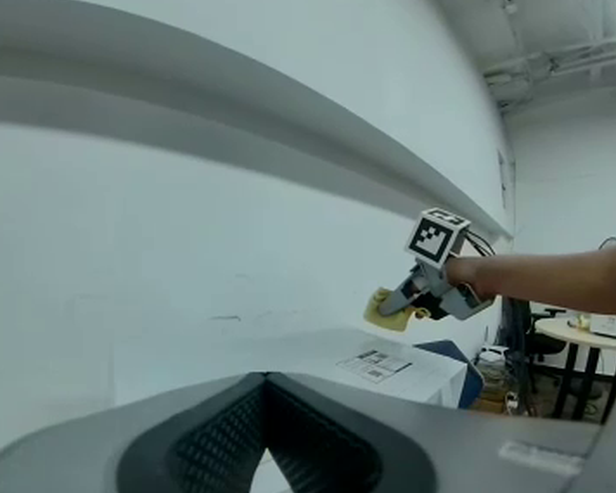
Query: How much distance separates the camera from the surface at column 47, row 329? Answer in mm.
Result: Roughly 300mm
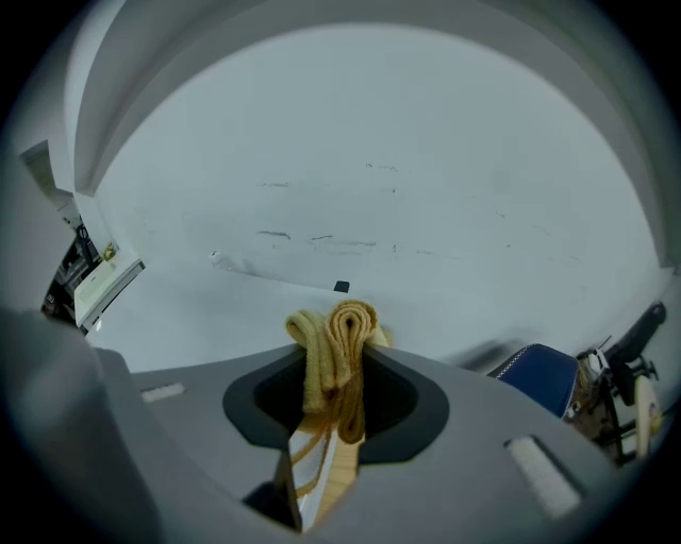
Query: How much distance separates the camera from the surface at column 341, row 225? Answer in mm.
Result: Roughly 269mm
